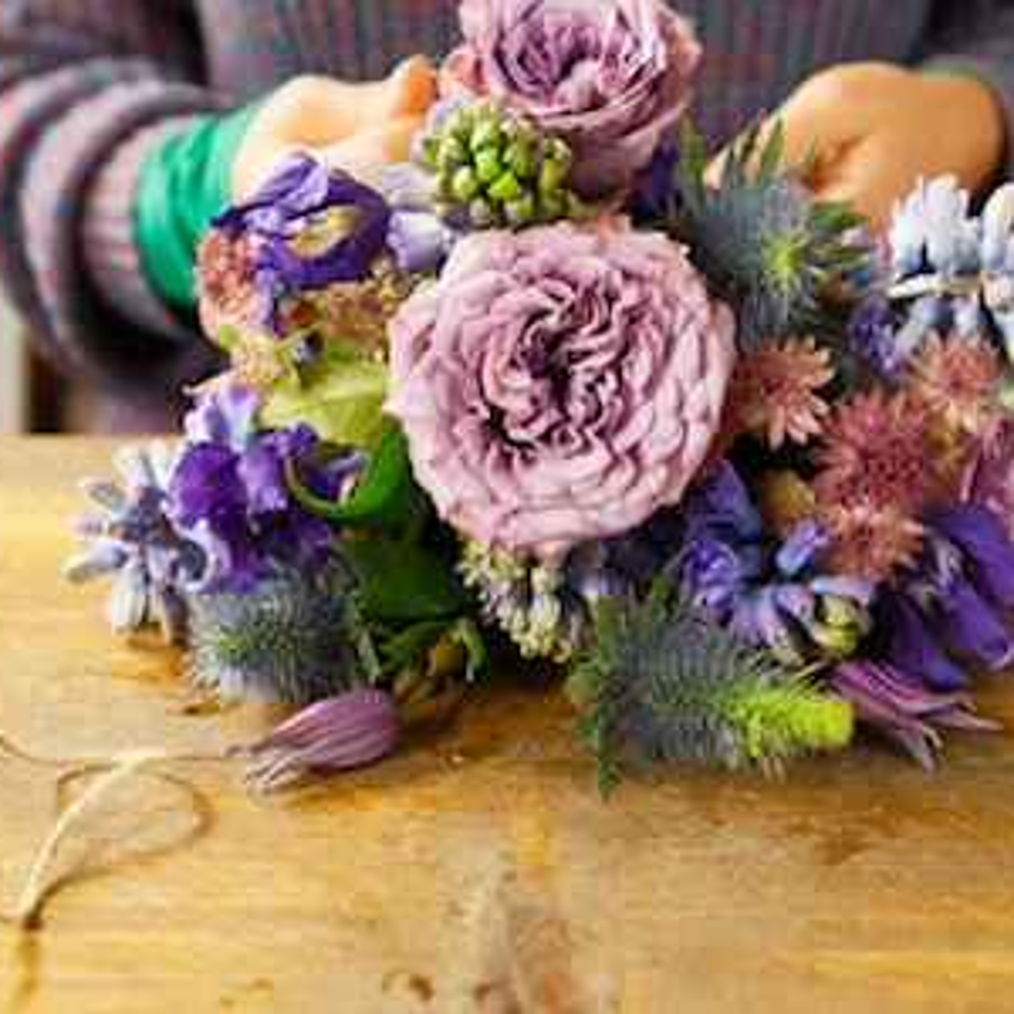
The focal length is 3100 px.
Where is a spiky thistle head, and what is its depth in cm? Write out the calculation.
Position in the image: (691, 694)
Edges: (576, 664), (850, 735)
Size in the image = √((850 - 576)² + (735 - 664)²) = 283 px
Actual size ≈ 8.1 cm
Depth = focal length × actual size / size in the image = 3100 × 8.1 / 283 = 88.7 cm
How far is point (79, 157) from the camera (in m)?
1.218
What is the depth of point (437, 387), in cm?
85.0
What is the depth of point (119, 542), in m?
0.954
